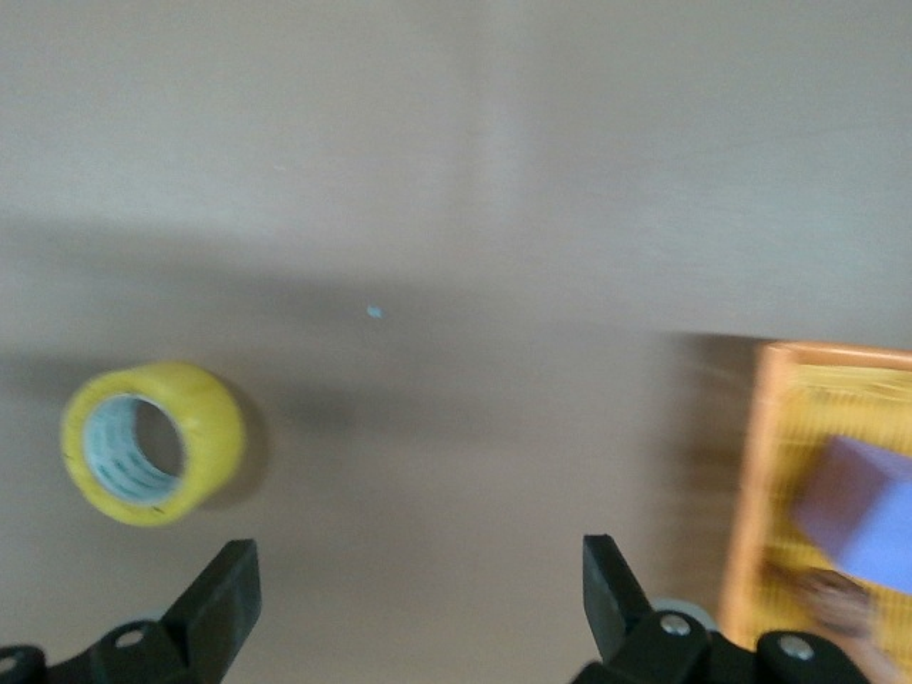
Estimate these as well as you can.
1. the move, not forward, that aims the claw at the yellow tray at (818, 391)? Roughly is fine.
Right by 237 mm and up by 10 mm.
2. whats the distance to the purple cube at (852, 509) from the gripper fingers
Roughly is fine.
Approx. 277 mm.
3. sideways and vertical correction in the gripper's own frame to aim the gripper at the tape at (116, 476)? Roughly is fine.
Left by 236 mm and down by 63 mm.
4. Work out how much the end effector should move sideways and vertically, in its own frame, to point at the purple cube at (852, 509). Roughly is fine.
Right by 235 mm and down by 50 mm.
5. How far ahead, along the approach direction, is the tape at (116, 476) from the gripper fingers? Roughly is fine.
Approx. 229 mm.
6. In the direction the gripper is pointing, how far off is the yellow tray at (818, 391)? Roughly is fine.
Approx. 178 mm.
